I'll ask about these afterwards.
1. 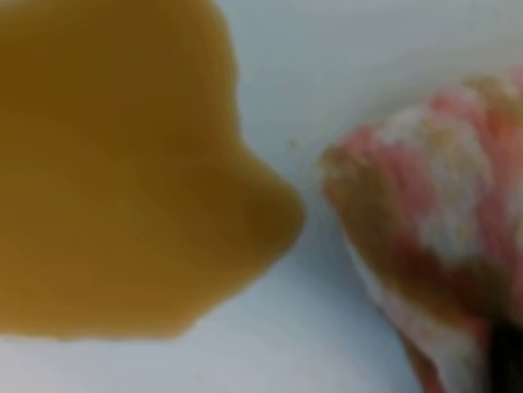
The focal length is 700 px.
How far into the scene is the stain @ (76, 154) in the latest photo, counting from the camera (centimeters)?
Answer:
12.5cm.
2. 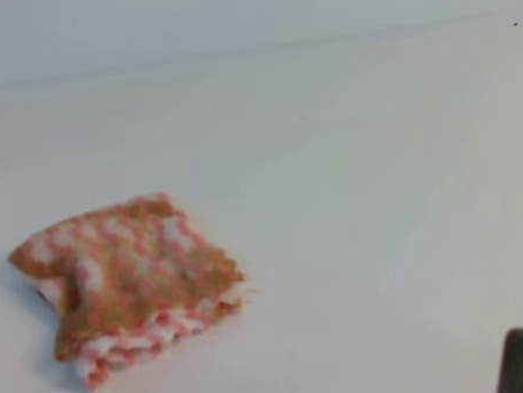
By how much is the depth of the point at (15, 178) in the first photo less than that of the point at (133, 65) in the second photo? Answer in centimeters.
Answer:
46.7cm.
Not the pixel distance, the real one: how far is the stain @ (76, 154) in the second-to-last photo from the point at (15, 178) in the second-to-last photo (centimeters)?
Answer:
1.1cm.
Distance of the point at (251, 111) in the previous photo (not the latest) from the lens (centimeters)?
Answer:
14.2cm.
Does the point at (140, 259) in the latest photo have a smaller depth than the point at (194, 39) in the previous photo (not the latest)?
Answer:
No.
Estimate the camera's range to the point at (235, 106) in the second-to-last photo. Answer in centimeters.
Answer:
14.1cm.
